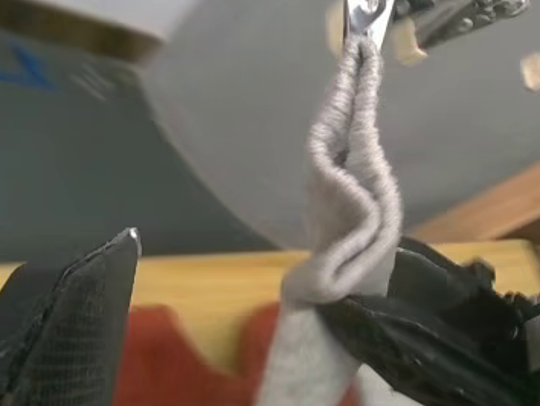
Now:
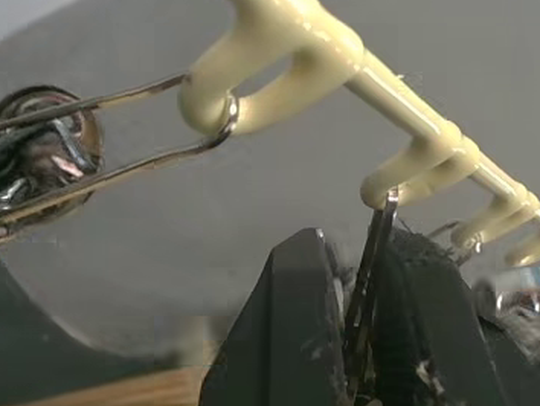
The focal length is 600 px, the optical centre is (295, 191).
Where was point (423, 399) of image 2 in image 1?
on the gripper
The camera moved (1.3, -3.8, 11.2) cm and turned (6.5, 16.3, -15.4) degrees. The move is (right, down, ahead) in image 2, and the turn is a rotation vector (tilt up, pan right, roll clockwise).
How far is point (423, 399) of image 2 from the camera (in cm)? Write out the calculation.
In image 1: it moves with the camera, so can't triangulate
Depth ≈ 6.3 cm
